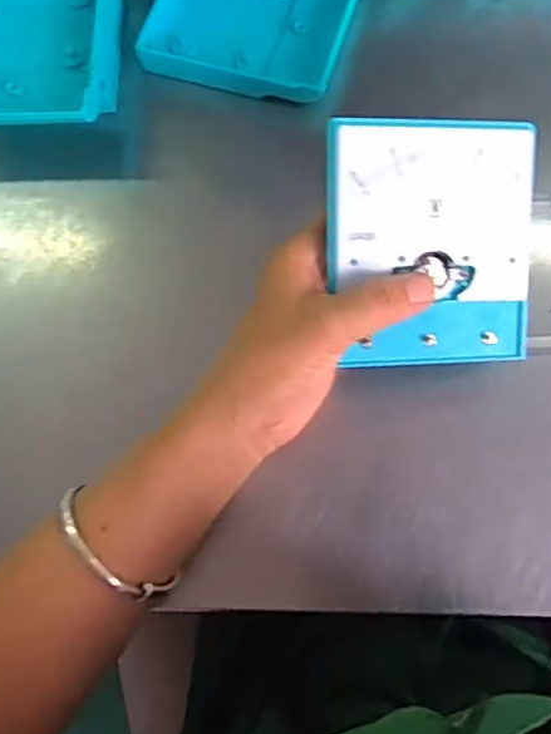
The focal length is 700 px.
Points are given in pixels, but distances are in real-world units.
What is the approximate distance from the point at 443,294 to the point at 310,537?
148 millimetres

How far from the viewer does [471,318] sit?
331mm

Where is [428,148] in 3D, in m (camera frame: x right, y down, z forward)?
(0.070, -0.099, 0.305)

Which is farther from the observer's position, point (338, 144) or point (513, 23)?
point (513, 23)

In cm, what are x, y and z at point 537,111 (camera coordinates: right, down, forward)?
(16.2, -15.8, 40.7)

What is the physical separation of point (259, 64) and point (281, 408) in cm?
22.3

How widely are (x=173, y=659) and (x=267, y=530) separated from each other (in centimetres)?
20.8

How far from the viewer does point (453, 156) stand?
1.008ft

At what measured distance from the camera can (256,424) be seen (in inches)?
12.34

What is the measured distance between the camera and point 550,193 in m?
0.382

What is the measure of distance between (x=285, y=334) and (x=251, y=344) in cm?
1.6

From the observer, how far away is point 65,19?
0.403 m

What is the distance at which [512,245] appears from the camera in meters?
0.320

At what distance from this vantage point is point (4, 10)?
0.407 metres

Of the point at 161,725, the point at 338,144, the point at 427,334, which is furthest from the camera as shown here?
the point at 161,725

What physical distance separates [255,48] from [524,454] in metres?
0.283

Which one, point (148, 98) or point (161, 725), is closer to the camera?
point (148, 98)

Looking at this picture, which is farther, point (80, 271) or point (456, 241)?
point (80, 271)

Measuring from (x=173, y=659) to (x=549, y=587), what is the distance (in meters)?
0.295

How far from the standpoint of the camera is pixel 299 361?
0.303 metres

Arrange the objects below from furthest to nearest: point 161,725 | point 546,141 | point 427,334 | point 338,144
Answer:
point 161,725 → point 546,141 → point 427,334 → point 338,144

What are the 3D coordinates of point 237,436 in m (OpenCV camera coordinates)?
(-0.016, 0.029, 0.313)

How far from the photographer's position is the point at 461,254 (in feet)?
1.045
